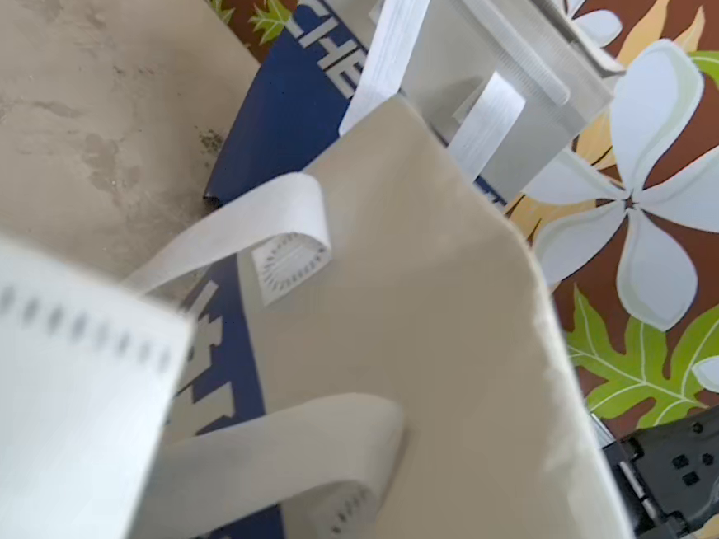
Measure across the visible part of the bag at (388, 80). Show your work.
True size ≈ 19.6 cm
Edge pixels: (289, 20), (537, 172)
Apparent size = √((537 − 289)² + (172 − 20)²) = 291 px
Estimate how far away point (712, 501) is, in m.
0.34
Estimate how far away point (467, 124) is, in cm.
33.5
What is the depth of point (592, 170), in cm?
58.3
